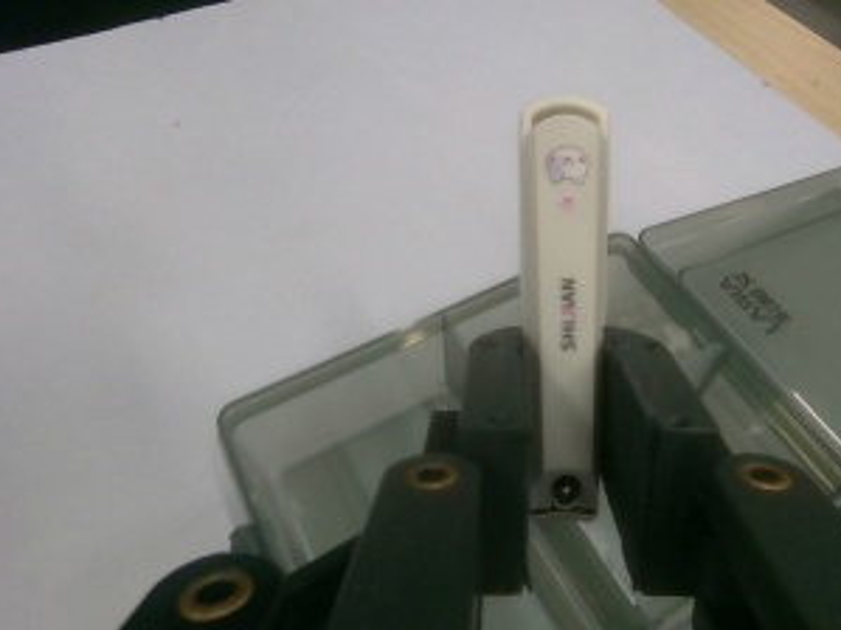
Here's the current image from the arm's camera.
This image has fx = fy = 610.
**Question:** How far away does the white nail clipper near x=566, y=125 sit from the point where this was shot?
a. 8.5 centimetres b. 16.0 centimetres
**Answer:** a

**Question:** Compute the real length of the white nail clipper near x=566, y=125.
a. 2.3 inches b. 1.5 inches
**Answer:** a

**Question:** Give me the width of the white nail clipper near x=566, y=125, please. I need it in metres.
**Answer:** 0.011 metres

